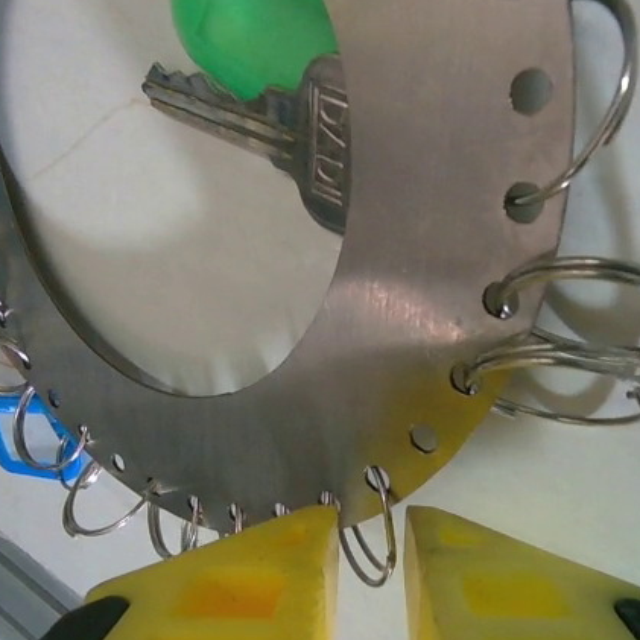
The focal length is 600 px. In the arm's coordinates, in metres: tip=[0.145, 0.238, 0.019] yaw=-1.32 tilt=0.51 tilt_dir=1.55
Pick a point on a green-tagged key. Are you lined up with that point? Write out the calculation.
Green-tagged key: pixel (262, 47)
Spot straight below the gripper: (371, 534)
Error right in the picture ≈ -0.021 m
Error up in the picture ≈ 0.071 m
Picture right, in the arm's axes = (cos(yaw), sin(yaw)) = (cos(-1.32), sin(-1.32)) = (0.248, -0.969)
Picture up, in the arm's axes = (-sin(yaw), cos(yaw)) = (0.969, 0.248)
Move = error right × picture right + error up × picture up = -0.021 × (0.248, -0.969) + 0.071 × (0.969, 0.248) = (0.064, 0.038) m
New position = tip + move = (0.145, 0.238) + (0.064, 0.038) = (0.209, 0.276) m
Distance to move = √(0.064² + 0.038²) = 0.074 m
Lined up (within 0.02 m)? 0.074 ≥ 0.02, so no
